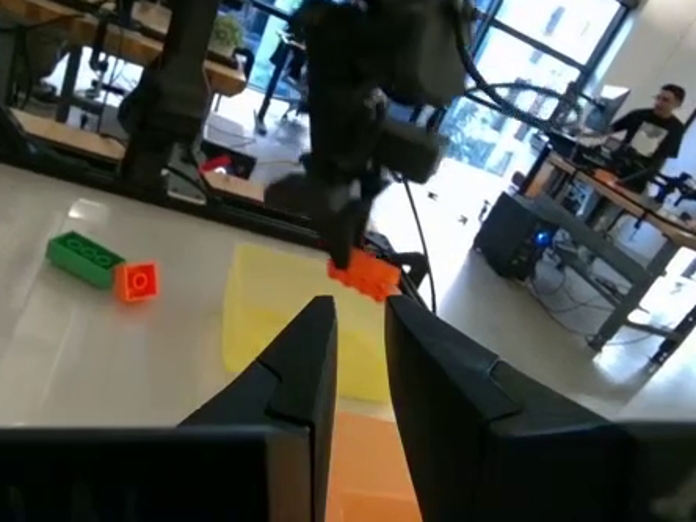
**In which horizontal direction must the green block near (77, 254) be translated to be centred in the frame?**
Right

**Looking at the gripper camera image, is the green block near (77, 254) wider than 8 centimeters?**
No

